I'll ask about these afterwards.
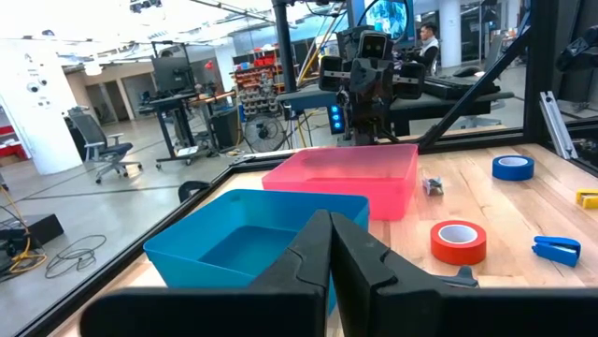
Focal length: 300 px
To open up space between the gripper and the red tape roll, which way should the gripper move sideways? left
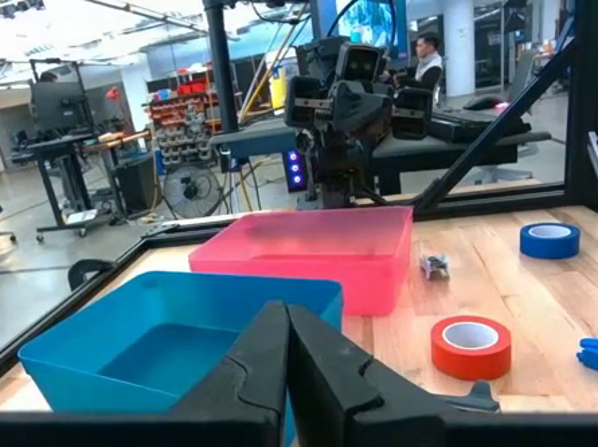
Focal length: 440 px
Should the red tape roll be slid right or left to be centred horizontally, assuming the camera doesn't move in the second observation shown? left
